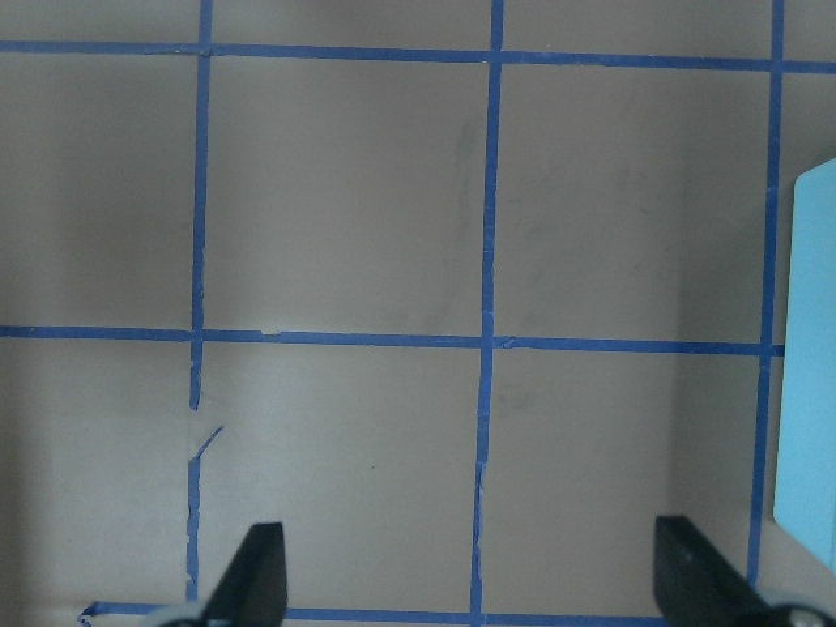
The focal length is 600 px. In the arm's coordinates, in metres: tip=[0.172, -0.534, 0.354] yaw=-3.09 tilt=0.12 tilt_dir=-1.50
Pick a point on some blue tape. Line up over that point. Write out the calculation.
Blue tape: pixel (192, 523)
Spot straight below the gripper: (438, 391)
Offset right in the image ~ -0.214 m
Offset up in the image ~ -0.109 m
Image right, in the arm's axes = (cos(yaw), sin(yaw)) = (cos(-3.09), sin(-3.09)) = (-0.999, -0.052)
Image up, in the arm's axes = (-sin(yaw), cos(yaw)) = (0.052, -0.999)
Move = offset right * image right + offset up * image up = -0.214 * (-0.999, -0.052) + (-0.109) * (0.052, -0.999) = (0.208, 0.120) m
Goal = tip + move = (0.172, -0.534) + (0.208, 0.120) = (0.380, -0.414) m
Length of the move = sqrt(0.208**2 + 0.120**2) = 0.240 m
Already lined up (within 0.02 m)? 0.240 >= 0.02, so no
